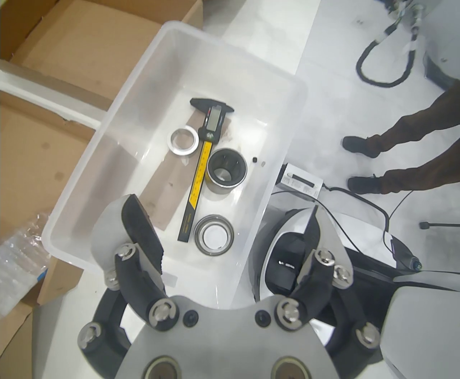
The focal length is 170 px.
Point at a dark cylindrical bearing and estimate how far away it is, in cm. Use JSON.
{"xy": [225, 166], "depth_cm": 26.6}
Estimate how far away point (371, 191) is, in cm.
100.6
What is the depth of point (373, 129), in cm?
114.6
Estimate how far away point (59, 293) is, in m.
0.20
